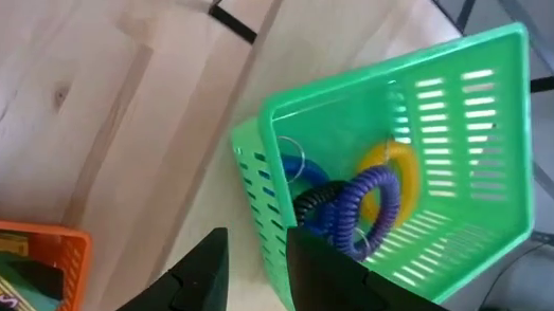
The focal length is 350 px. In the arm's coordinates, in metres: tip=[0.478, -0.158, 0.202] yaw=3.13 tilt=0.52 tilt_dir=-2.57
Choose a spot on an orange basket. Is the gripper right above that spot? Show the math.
Orange basket: at (58, 243)
Going straight down, the gripper lands at: (199, 219)
Gap right in the image ≈ -0.064 m
Gap up in the image ≈ -0.033 m
Image right, in the arm's axes = (cos(yaw), sin(yaw)) = (cos(3.13), sin(3.13)) = (-1.000, 0.012)
Image up, in the arm's axes = (-sin(yaw), cos(yaw)) = (-0.012, -1.000)
Move = gap right × image right + gap up × image up = -0.064 × (-1.000, 0.012) + (-0.033) × (-0.012, -1.000) = (0.064, 0.032) m
Goal = tip + move = (0.478, -0.158) + (0.064, 0.032) = (0.542, -0.126) m
Distance to move = √(0.064² + 0.032²) = 0.072 m
Lined up (within 0.02 m)? 0.072 ≥ 0.02, so no
